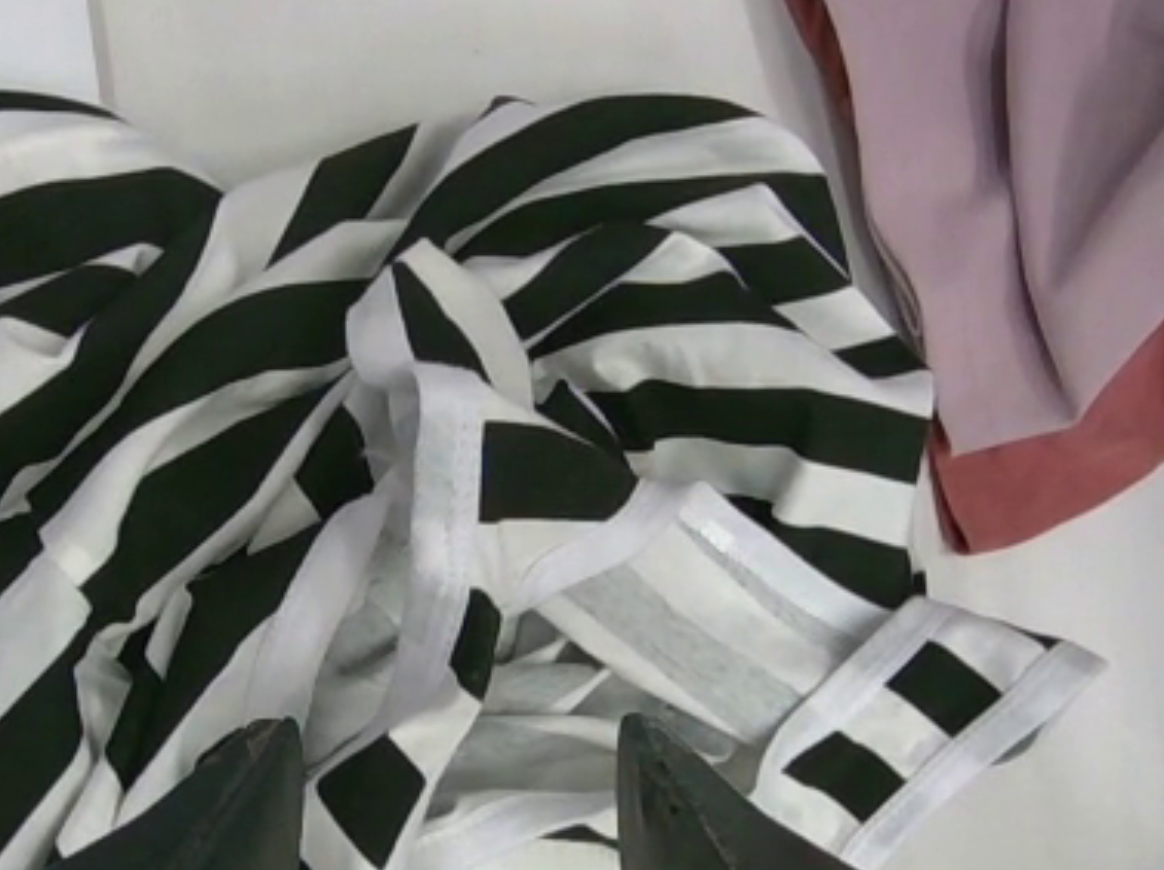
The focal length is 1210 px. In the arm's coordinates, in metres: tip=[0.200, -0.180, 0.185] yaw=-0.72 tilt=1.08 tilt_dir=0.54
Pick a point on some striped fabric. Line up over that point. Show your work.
Striped fabric: pixel (455, 445)
Where the gripper would land: (121, 748)
Error right in the picture ≈ 0.036 m
Error up in the picture ≈ 0.057 m
Picture right, in the arm's axes = (cos(yaw), sin(yaw)) = (cos(-0.72), sin(-0.72)) = (0.752, -0.659)
Picture up, in the arm's axes = (-sin(yaw), cos(yaw)) = (0.659, 0.752)
Move = error right * picture right + error up * picture up = 0.036 * (0.752, -0.659) + 0.057 * (0.659, 0.752) = (0.065, 0.019) m
Target = tip + move = (0.200, -0.180) + (0.065, 0.019) = (0.265, -0.161) m
Length of the move = sqrt(0.065^2 + 0.019^2) = 0.068 m
Already lined up (within 0.02 m)? 0.068 >= 0.02, so no
